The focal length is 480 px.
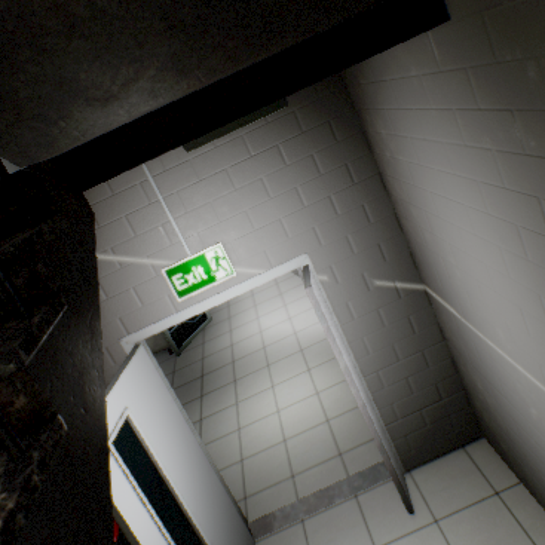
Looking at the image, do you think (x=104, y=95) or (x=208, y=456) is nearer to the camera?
(x=104, y=95)

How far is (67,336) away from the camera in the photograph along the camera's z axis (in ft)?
4.07

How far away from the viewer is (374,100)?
9.15ft

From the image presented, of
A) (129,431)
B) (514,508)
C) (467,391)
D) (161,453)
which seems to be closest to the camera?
(129,431)

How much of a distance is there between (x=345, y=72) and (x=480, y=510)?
332 centimetres

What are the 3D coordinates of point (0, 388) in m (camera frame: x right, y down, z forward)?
(-0.58, 0.24, 1.03)

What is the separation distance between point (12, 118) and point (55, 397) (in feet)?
2.24

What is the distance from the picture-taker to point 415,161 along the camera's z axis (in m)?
2.66

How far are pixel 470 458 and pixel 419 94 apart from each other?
324 cm

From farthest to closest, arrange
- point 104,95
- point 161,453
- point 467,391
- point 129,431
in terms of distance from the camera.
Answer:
point 467,391 → point 161,453 → point 129,431 → point 104,95

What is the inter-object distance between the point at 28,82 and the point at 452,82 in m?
1.55

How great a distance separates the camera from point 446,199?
2.51m

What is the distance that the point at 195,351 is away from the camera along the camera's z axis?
8.01 metres

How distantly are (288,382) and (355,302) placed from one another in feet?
8.86

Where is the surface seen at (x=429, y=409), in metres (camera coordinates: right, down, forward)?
(1.29, 1.10, 4.18)

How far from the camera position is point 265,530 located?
4443mm

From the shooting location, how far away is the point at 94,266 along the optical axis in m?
1.60

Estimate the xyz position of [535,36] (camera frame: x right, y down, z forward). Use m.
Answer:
(0.74, -0.67, 1.30)

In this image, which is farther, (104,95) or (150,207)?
(150,207)

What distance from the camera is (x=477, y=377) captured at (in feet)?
11.9

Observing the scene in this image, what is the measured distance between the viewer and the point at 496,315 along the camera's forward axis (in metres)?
2.65

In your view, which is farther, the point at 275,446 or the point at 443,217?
the point at 275,446

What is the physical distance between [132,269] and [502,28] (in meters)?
2.77
